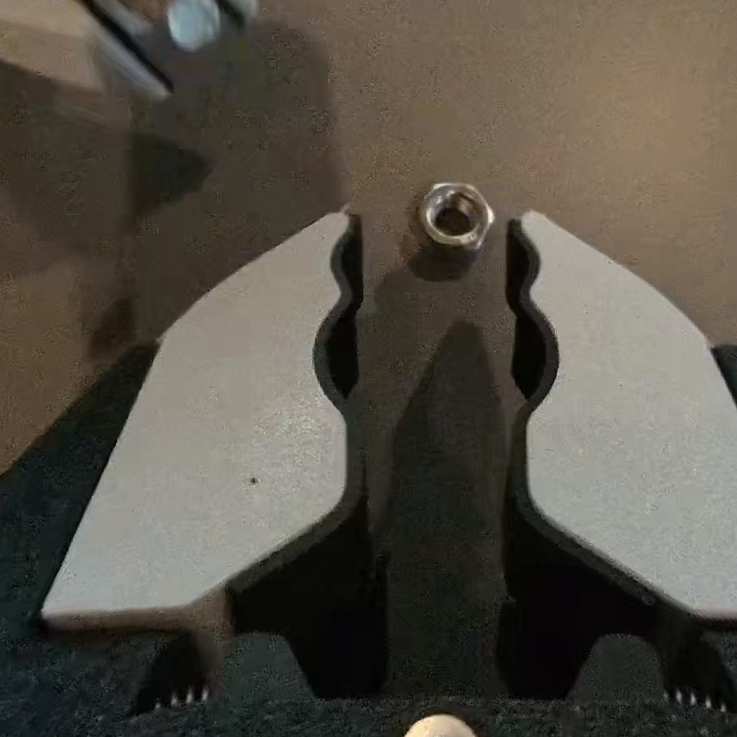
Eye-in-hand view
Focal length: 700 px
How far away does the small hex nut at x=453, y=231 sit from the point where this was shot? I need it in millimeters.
160 millimeters.
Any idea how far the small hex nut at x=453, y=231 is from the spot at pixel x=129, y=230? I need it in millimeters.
75 millimeters.
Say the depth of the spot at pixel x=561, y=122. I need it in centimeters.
16.9 centimeters.
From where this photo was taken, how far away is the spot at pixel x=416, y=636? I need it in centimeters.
14.4 centimeters.
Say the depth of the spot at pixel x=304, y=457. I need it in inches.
3.1 inches.
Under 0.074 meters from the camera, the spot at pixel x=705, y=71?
No.
